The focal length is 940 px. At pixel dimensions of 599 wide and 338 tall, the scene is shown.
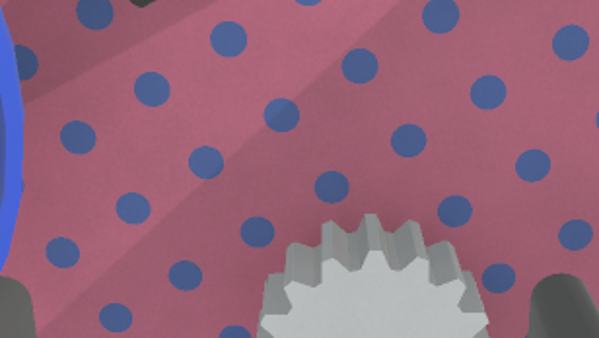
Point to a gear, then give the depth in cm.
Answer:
(358,313), 20.5 cm

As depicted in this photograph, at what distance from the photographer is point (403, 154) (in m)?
0.213

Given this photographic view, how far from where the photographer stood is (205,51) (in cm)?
20.6

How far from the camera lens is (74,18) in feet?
0.668

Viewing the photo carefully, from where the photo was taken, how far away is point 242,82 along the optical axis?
0.682 ft

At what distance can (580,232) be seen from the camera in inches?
8.63

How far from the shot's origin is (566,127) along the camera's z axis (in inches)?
8.28

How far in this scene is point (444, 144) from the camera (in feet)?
0.696
